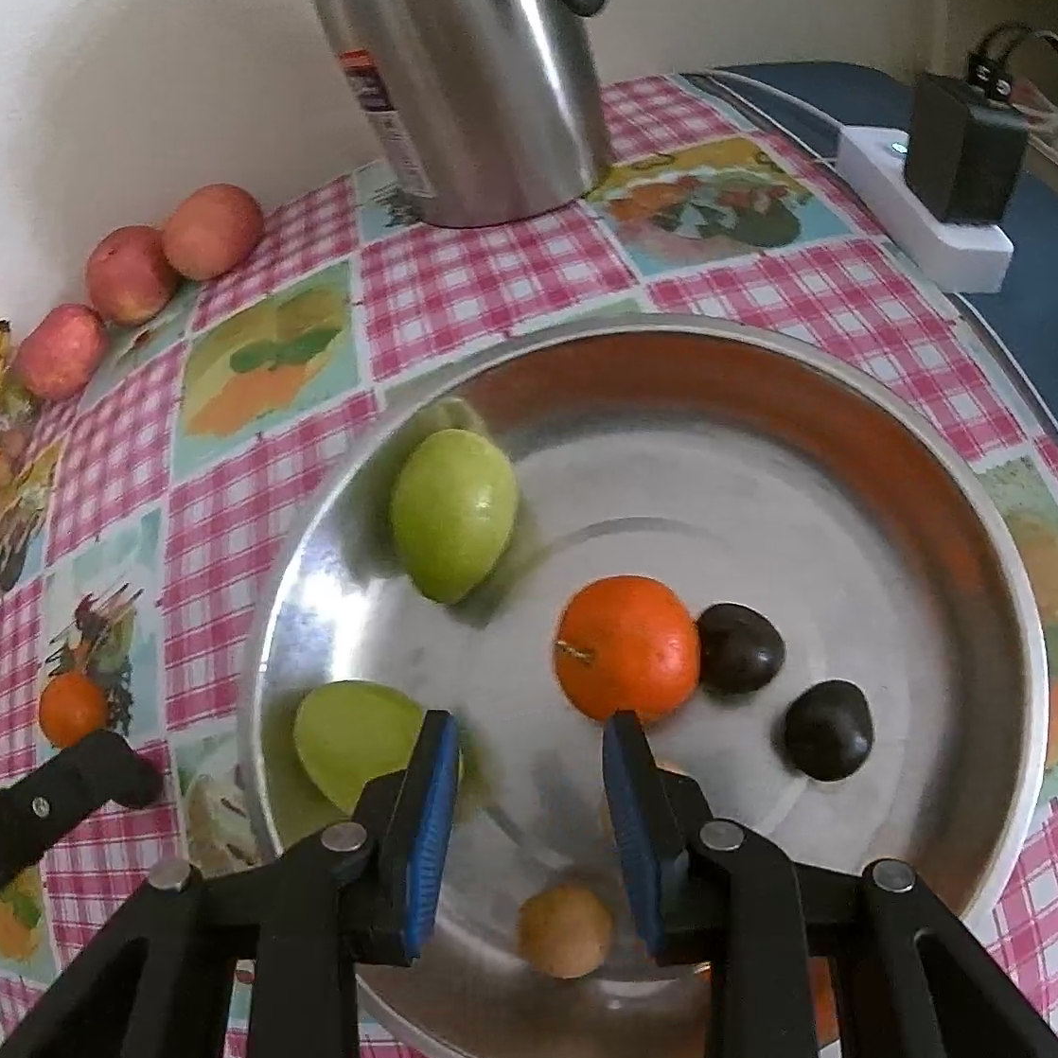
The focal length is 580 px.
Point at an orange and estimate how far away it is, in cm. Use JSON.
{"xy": [625, 640], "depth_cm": 13.8}
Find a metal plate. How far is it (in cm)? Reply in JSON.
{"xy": [719, 460], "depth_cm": 18.4}
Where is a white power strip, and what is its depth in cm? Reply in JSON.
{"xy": [956, 255], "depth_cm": 17.2}
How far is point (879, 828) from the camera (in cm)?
13.2
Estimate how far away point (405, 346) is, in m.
0.241
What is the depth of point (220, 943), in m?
0.062
